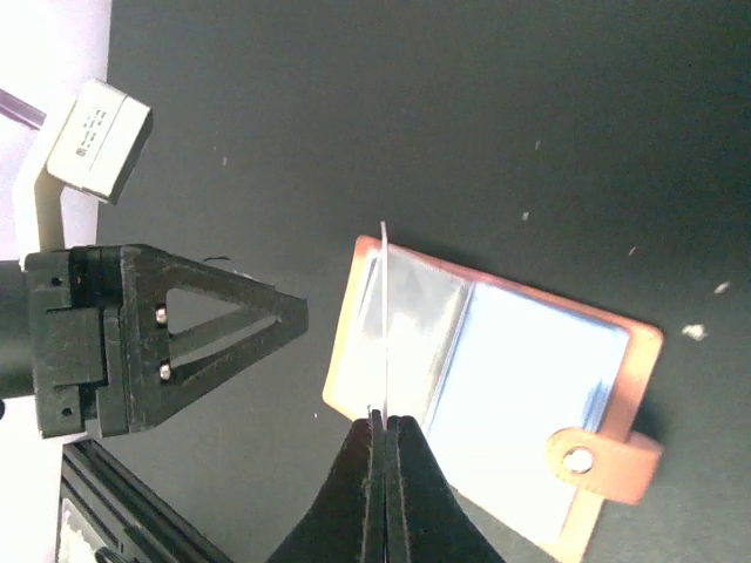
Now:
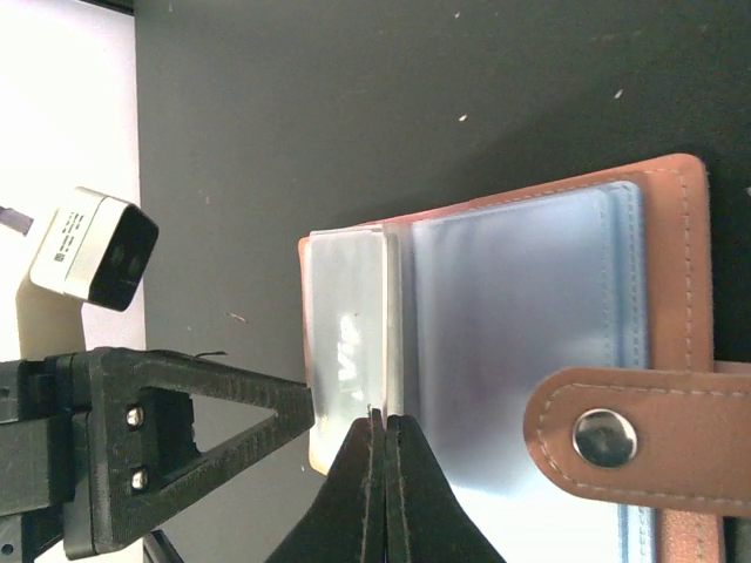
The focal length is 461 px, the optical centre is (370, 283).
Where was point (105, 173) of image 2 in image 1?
[56, 70]
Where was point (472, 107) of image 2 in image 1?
[535, 211]
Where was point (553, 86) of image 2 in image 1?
[595, 226]
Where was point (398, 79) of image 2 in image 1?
[477, 161]
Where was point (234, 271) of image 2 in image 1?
[254, 238]
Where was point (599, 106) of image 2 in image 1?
[620, 251]
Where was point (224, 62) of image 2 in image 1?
[272, 40]
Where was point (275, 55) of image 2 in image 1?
[345, 71]
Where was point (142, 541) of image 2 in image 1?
[60, 450]
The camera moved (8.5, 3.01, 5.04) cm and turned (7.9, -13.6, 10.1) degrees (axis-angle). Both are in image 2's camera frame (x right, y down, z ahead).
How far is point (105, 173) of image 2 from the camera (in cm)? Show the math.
Same point in image 1: (56, 70)
Lens distortion: small
With the camera's turn undone = (56, 70) rotated by (-7.9, 13.6, -10.1) degrees = (184, 203)
Shift in x = 184 - 105 = 79 px
Pixels from centre = 184 - 370 = -186 px
Depth = (focal length * move right - pixels from centre * move ahead) / shift = (461 * 8.5 - (-186) * 5.04) / 79 = (3918.5 - (-937.44)) / 79 = 4855.94 / 79 = 61.5 cm
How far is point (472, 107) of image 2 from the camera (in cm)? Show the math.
Same point in image 1: (535, 211)
Lens distortion: small
With the camera's turn undone = (535, 211) rotated by (-7.9, 13.6, -10.1) degrees = (656, 229)
Shift in x = 656 - 472 = 184 px
Pixels from centre = 656 - 370 = 286 px
Depth = (focal length * move right - pixels from centre * move ahead) / shift = (461 * 8.5 - 286 * 5.04) / 184 = (3918.5 - 1441.44) / 184 = 2477.06 / 184 = 13.5 cm
